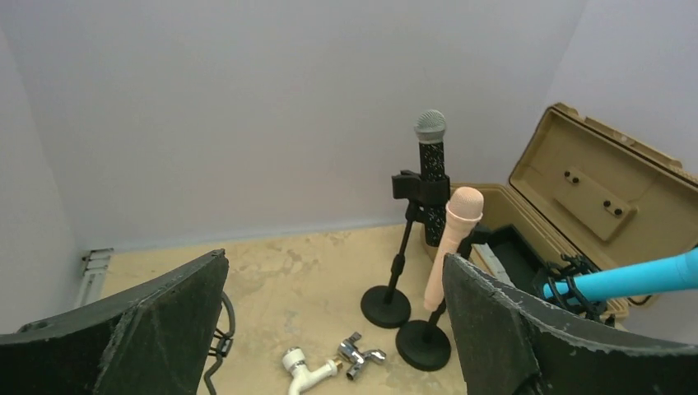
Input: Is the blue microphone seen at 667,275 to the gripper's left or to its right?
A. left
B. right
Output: B
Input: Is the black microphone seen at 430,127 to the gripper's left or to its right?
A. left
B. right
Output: B
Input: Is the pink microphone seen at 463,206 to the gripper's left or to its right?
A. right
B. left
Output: A
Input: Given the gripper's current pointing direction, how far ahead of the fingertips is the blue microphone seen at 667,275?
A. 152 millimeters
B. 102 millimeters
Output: B
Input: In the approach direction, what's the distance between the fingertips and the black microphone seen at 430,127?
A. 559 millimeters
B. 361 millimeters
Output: B
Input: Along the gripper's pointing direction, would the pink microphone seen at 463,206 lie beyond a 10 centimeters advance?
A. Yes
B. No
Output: A
